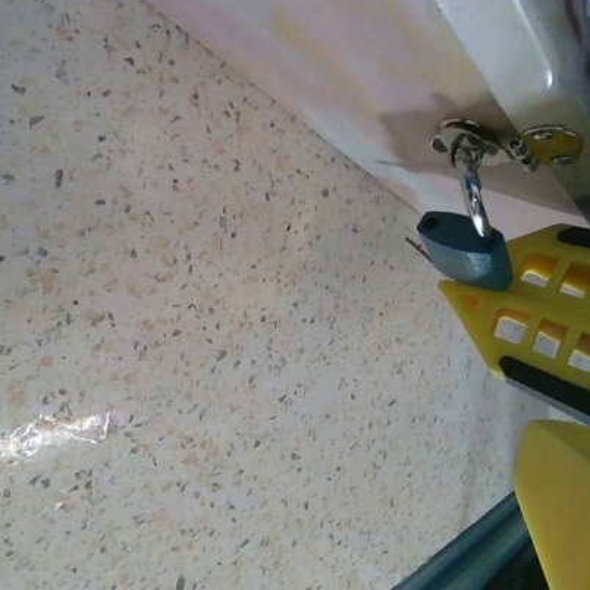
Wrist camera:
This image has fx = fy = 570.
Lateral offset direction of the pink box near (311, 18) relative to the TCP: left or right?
right
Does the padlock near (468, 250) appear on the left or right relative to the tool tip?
right
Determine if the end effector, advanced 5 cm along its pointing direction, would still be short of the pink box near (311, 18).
Yes
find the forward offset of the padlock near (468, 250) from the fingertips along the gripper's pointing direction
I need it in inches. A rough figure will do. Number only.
3
